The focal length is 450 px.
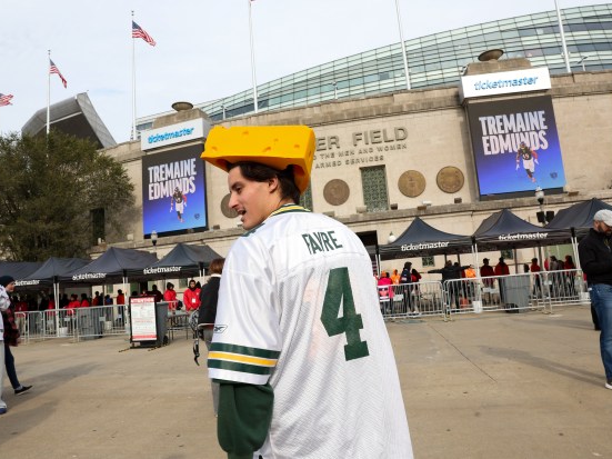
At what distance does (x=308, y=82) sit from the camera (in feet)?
195

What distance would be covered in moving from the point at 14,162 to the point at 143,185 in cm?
816

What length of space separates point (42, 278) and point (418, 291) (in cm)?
1499

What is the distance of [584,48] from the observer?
51.8 meters

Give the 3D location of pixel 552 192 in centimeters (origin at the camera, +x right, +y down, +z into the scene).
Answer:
(1325, -197, 2444)

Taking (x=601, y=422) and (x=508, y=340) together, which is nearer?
(x=601, y=422)

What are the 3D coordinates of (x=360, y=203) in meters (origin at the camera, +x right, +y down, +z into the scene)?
(3.24, -1.53, 26.77)

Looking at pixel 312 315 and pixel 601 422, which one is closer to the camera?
pixel 312 315

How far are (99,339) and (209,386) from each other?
10.5 meters

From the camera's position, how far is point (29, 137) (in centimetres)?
2910

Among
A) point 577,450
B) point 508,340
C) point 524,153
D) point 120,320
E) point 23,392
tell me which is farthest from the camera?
point 524,153

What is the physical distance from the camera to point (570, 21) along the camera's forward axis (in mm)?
56210

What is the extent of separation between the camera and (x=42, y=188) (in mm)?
28123

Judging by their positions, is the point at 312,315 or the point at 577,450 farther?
the point at 577,450

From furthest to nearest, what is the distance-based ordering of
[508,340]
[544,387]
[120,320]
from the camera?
1. [120,320]
2. [508,340]
3. [544,387]

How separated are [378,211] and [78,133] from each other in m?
30.1

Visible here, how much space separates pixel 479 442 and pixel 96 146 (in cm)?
3343

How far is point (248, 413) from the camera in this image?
1.24 meters

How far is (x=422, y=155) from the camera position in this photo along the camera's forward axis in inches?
1051

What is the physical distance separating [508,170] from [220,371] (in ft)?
86.3

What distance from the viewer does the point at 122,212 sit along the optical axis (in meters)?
30.8

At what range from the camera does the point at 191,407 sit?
18.4 feet

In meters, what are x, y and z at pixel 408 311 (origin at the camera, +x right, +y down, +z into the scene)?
(3.35, 2.70, 14.79)
